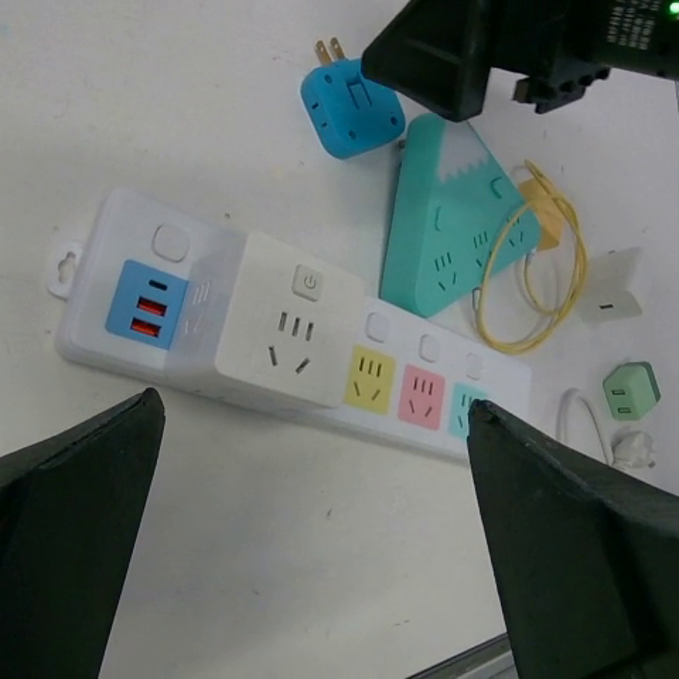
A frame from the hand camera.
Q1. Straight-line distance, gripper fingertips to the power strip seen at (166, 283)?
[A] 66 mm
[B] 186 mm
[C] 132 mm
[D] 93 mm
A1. C

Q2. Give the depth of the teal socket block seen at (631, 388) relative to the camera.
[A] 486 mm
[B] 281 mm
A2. A

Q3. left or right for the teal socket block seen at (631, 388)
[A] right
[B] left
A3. A

